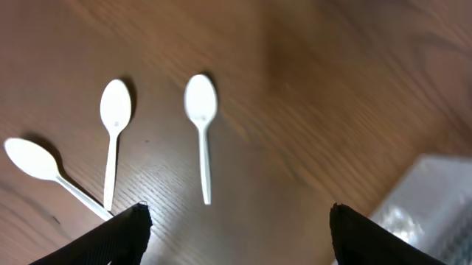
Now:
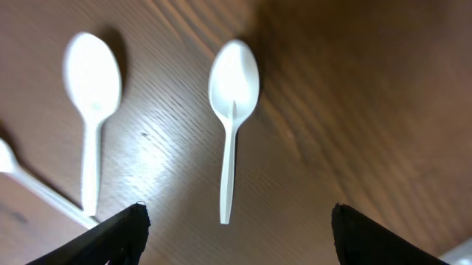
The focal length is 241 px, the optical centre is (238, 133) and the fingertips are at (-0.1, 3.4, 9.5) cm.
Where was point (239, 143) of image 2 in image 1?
[209, 138]
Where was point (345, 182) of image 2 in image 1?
[287, 159]
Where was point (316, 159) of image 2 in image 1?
[262, 143]
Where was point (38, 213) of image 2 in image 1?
[70, 213]
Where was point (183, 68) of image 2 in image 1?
[169, 96]
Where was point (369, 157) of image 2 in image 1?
[298, 139]
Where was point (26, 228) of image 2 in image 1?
[59, 229]
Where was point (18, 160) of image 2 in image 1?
[60, 169]
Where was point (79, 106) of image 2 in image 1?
[105, 125]
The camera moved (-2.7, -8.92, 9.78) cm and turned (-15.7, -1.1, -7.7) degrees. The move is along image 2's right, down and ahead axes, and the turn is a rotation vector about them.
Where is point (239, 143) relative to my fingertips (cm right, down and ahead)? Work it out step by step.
In image 1: (209, 138)
Lens distortion: small
Without the rotation = (209, 138) rotated by (15.7, 1.1, 7.7) degrees = (217, 67)
Disparity in y = 67 − 143 = -76 px
Pixels from centre = 67 − 133 = -66 px
Depth = (focal length × move down − pixels from centre × move ahead) / disparity = (241 × (-8.92) − (-66) × 9.78) / (-76) = (-2149.72 − (-645.48)) / (-76) = -1504.24 / (-76) = 19.8 cm
Right of the camera = (x − centre x) × depth / focal length = (239 − 238) × 19.8 / 241 = 0.1 cm
Down from the camera = (y − centre y) × depth / focal length = (143 − 133) × 19.8 / 241 = 0.8 cm
Offset = (right, down, depth) − fingertips = (0.1, 0.8, 19.8) − (-0.1, 3.4, 9.5) = (0.2, -2.6, 10.3) cm
Between the fingers? no
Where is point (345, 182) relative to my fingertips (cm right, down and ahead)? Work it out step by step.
In image 1: (287, 159)
Lens distortion: small
Without the rotation = (287, 159) rotated by (15.7, 1.1, 7.7) degrees = (293, 99)
Disparity in y = 99 − 182 = -83 px
Pixels from centre = 99 − 133 = -34 px
Depth = (focal length × move down − pixels from centre × move ahead) / disparity = (241 × (-8.92) − (-34) × 9.78) / (-83) = (-2149.72 − (-332.52)) / (-83) = -1817.2 / (-83) = 21.9 cm
Right of the camera = (x − centre x) × depth / focal length = (345 − 238) × 21.9 / 241 = 9.7 cm
Down from the camera = (y − centre y) × depth / focal length = (182 − 133) × 21.9 / 241 = 4.5 cm
Offset = (right, down, depth) − fingertips = (9.7, 4.5, 21.9) − (-0.1, 3.4, 9.5) = (9.8, 1.1, 12.4) cm
Between the fingers? no
